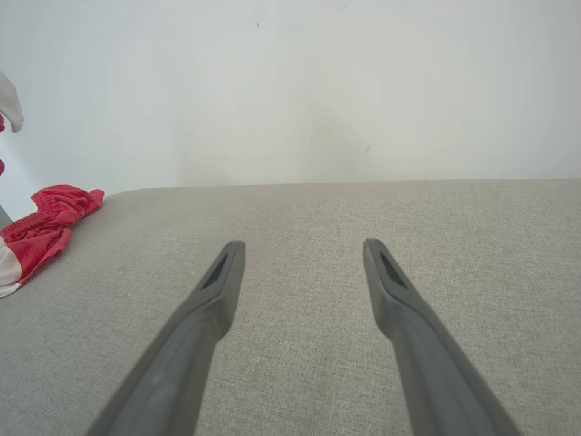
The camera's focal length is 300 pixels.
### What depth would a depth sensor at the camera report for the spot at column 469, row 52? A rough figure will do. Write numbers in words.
four hundred seventy-nine millimetres

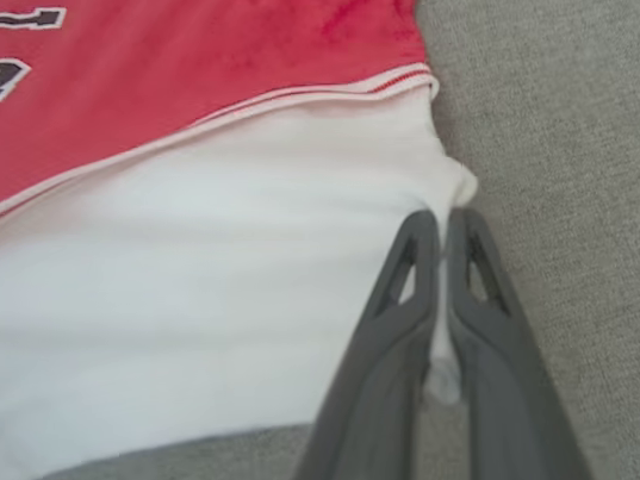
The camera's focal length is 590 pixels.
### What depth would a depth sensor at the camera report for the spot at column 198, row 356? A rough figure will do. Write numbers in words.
one hundred ninety-nine millimetres

